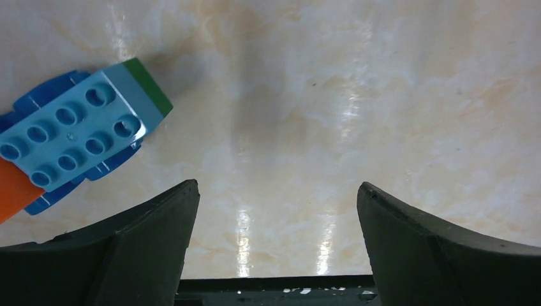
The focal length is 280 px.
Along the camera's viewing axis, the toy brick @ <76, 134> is 12.6 cm out.
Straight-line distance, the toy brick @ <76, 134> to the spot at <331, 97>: 14.3 cm.
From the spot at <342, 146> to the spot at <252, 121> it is 6.7 cm.
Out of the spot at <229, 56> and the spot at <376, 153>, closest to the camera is the spot at <229, 56>.
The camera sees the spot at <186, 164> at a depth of 19.4 cm.
